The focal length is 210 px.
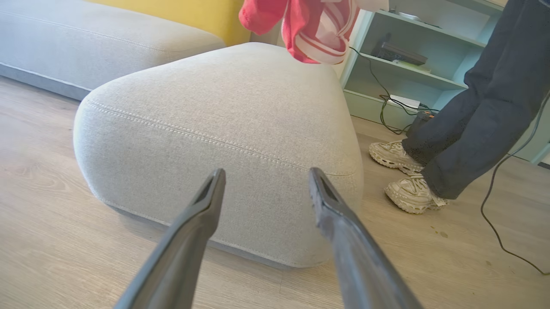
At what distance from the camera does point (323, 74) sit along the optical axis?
0.736 meters

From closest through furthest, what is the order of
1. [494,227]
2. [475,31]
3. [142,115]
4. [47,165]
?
[142,115] < [47,165] < [494,227] < [475,31]

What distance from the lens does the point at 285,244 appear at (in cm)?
39.8

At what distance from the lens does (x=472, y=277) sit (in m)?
0.631

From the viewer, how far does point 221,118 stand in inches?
14.43

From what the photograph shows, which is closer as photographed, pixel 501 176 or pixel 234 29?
pixel 234 29

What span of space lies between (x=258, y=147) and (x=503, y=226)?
4.033 ft

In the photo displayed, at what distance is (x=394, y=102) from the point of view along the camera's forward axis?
1.482 metres

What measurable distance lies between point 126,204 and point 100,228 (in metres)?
0.171

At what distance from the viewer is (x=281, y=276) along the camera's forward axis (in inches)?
20.54

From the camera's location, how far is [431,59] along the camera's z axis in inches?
55.60

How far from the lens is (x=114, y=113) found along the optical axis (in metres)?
0.359

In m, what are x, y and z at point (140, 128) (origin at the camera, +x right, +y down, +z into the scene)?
(-0.226, -0.031, 0.355)

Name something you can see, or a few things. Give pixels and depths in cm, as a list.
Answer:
- seat (224, 98): 40.6 cm

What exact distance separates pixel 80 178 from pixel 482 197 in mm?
1749

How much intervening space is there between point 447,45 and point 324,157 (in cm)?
162.5

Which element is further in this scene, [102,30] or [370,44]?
[370,44]

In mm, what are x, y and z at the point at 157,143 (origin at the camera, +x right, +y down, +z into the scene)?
(-198, -7, 355)
